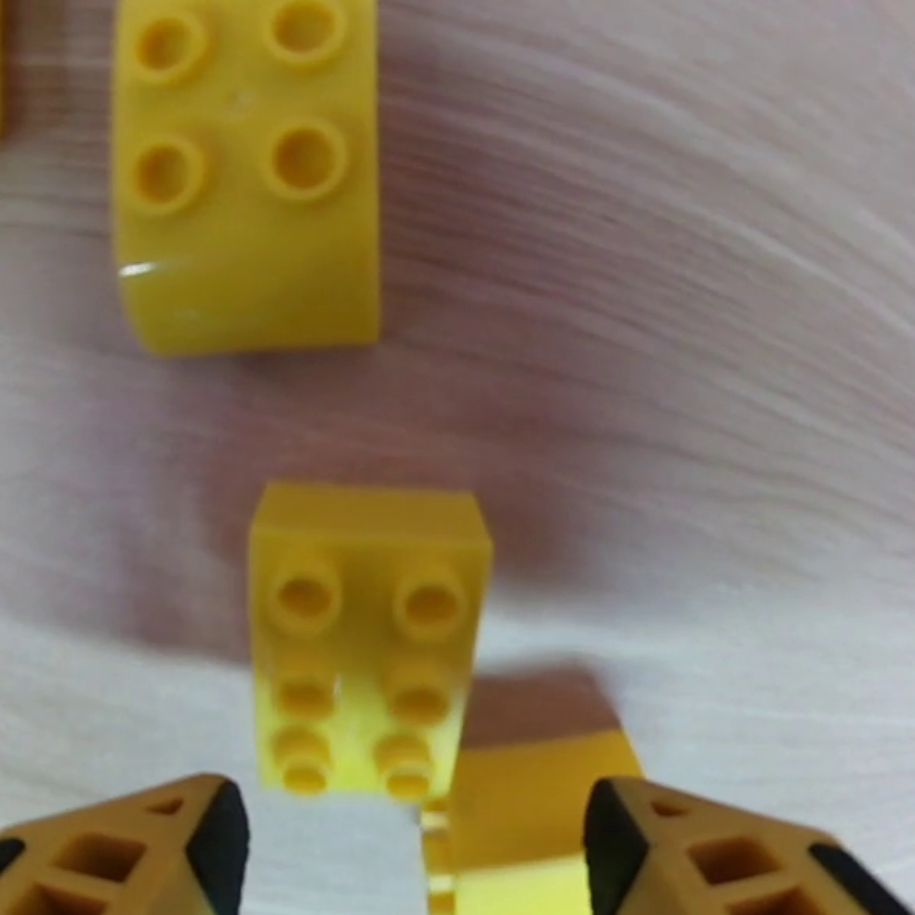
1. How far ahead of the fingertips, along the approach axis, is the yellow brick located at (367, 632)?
1.0 cm.
